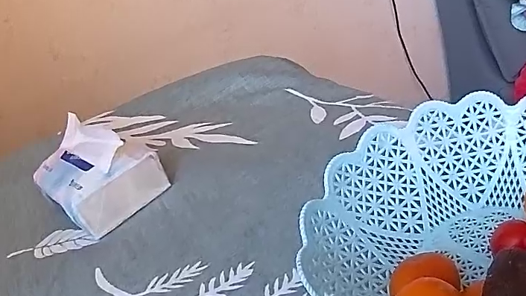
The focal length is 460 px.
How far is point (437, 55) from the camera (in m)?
1.526
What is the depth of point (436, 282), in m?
0.195
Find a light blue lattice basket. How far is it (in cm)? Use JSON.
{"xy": [436, 183], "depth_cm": 29.7}
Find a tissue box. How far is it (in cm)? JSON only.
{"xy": [97, 199], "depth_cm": 38.2}
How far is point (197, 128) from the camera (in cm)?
52.2
